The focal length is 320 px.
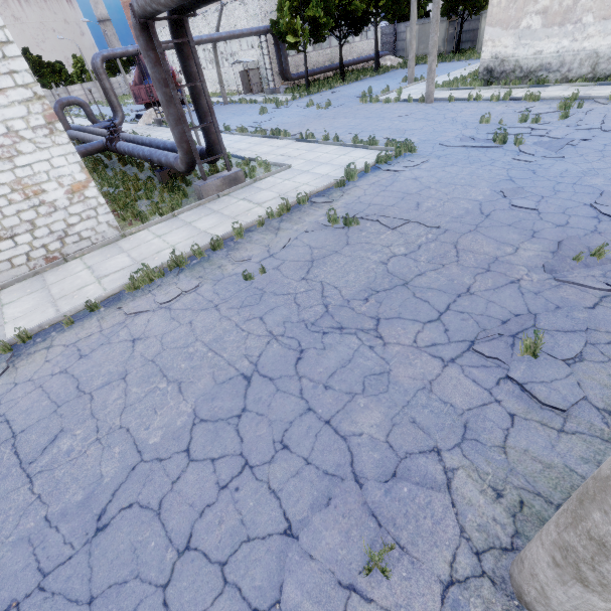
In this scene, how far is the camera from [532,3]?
1647 cm

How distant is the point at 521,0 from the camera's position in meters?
16.7

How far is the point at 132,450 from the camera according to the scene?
4.28 meters

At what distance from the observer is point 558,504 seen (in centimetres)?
307

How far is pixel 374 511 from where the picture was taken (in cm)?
328

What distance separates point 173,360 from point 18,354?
3378mm

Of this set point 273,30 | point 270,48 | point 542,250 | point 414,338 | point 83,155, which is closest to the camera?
point 414,338

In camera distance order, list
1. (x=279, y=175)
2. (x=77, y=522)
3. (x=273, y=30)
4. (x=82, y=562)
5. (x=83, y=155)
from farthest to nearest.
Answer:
1. (x=273, y=30)
2. (x=83, y=155)
3. (x=279, y=175)
4. (x=77, y=522)
5. (x=82, y=562)

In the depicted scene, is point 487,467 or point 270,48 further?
point 270,48

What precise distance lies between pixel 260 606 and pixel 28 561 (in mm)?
2611

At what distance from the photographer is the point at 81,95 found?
6898 cm

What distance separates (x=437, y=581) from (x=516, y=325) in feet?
11.8

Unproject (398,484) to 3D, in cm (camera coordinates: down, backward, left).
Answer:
(189, -337, -98)

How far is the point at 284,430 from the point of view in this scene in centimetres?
415

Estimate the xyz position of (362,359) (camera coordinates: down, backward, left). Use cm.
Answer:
(82, -484, -87)

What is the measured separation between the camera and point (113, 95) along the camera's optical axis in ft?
80.7

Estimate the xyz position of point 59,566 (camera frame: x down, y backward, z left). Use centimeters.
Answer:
(271, -338, 255)

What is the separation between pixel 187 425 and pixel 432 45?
69.8 ft

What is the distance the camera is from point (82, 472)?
4.16m

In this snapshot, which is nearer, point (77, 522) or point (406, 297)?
point (77, 522)

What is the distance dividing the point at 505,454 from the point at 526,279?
11.4ft

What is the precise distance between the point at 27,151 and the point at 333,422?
992 cm

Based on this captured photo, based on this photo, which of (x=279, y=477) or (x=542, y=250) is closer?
(x=279, y=477)
